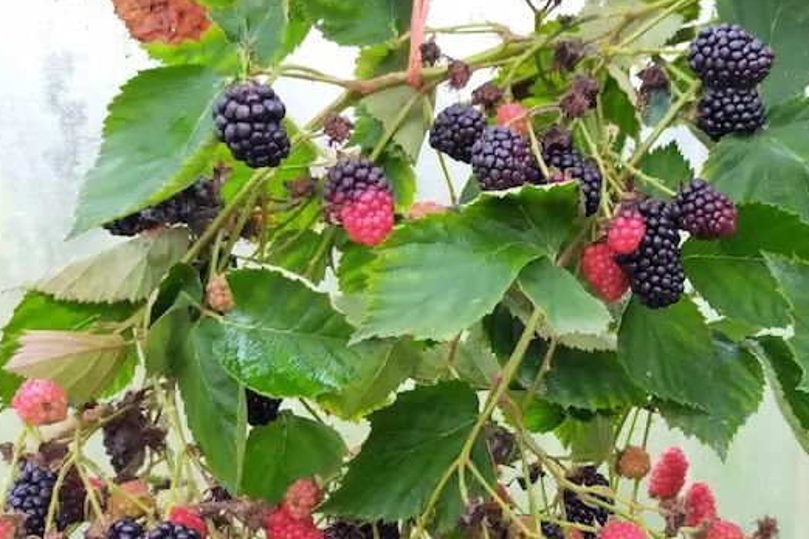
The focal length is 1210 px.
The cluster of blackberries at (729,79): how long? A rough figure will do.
28 mm
